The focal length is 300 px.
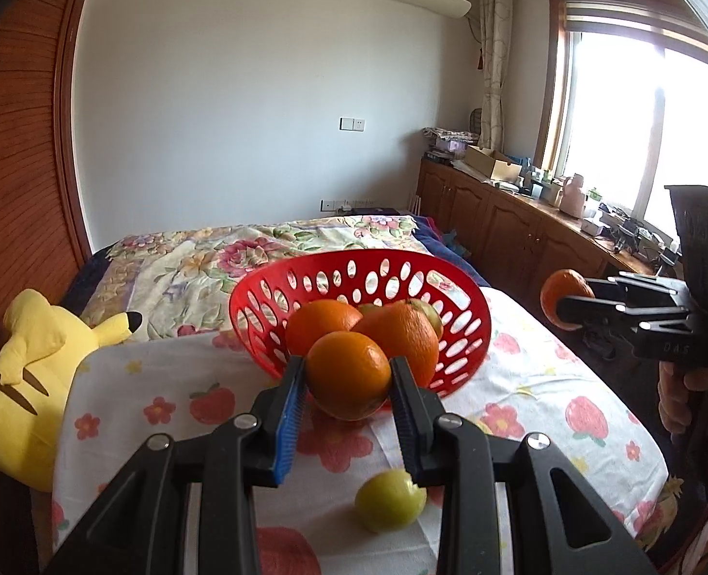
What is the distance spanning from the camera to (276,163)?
5.856ft

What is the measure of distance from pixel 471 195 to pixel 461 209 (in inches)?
5.47

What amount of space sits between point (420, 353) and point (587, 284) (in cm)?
14.0

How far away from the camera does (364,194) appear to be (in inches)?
83.49

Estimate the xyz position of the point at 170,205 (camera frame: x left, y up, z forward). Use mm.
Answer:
(1221, 548, 1662)

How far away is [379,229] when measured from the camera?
1.315 meters

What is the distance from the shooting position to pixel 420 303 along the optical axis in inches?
11.09

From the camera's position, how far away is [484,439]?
0.222 ft

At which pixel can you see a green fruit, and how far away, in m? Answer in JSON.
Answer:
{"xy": [390, 499], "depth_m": 0.161}

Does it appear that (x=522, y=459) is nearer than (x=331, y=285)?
Yes

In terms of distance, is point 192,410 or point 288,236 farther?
point 288,236

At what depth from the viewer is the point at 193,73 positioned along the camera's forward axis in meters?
1.241

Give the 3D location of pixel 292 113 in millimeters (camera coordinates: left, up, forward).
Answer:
(384, 1104, 1626)

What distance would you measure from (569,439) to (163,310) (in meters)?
0.932

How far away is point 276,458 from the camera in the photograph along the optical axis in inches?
2.64

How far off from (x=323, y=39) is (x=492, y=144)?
131.6cm

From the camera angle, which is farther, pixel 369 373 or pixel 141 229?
pixel 141 229

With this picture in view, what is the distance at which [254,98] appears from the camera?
149.1 centimetres

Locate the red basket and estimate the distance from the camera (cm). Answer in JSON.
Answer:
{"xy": [469, 307], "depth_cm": 29.4}
